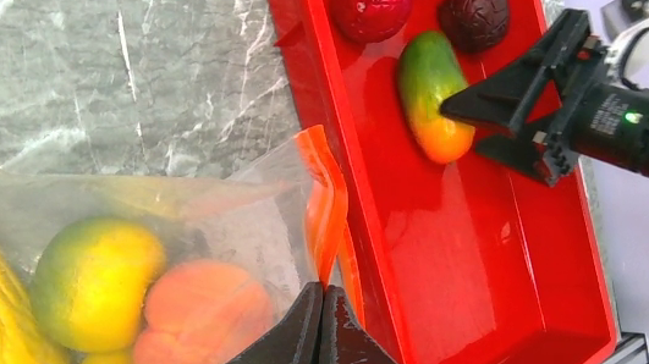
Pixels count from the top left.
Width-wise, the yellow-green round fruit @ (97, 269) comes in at 6cm.
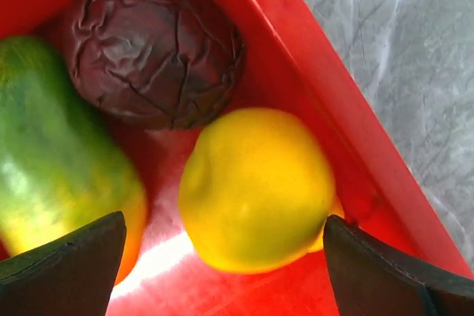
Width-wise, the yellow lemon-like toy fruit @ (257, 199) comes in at 7cm.
